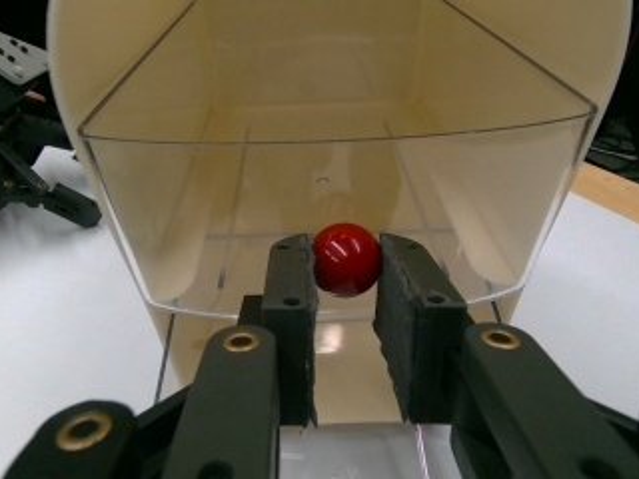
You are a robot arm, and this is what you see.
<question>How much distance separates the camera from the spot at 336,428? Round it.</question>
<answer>8in.</answer>
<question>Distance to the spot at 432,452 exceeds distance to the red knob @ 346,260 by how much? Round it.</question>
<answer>4in.</answer>
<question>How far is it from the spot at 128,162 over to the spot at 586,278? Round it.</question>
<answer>12in.</answer>
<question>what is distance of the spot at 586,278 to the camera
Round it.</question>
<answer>12in.</answer>
